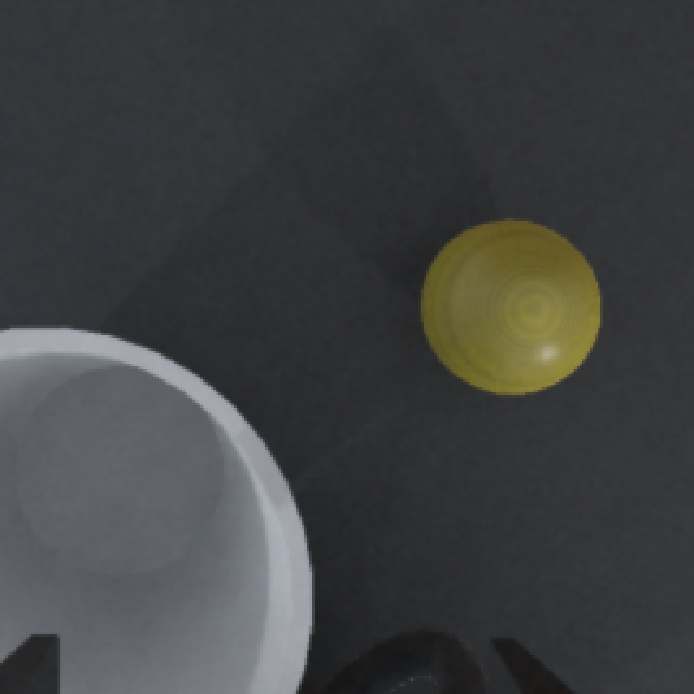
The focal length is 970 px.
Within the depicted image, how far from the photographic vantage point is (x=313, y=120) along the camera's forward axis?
239mm

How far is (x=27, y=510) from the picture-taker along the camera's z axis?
0.235 meters

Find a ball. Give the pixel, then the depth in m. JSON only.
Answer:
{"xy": [510, 308], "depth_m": 0.208}

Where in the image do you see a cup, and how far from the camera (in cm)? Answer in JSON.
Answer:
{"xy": [48, 541], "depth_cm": 23.7}

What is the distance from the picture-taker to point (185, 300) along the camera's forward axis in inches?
9.42

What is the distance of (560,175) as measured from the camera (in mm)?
247

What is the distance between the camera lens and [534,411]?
9.88 inches

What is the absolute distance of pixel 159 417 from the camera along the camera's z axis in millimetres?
237

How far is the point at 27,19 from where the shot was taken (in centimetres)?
22.9

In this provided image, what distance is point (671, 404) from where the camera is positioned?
0.835 ft
